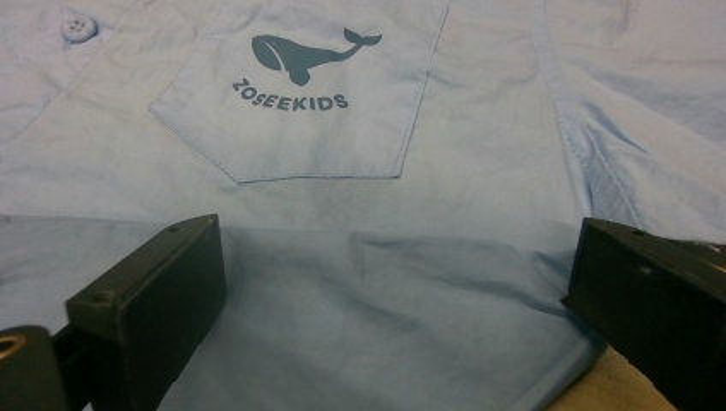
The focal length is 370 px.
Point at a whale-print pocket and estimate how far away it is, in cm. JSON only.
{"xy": [291, 98], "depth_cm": 12.9}
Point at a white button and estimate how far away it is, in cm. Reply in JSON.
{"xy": [79, 28], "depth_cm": 14.6}
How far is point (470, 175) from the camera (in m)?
0.100
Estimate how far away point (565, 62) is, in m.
0.129
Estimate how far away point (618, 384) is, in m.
0.079
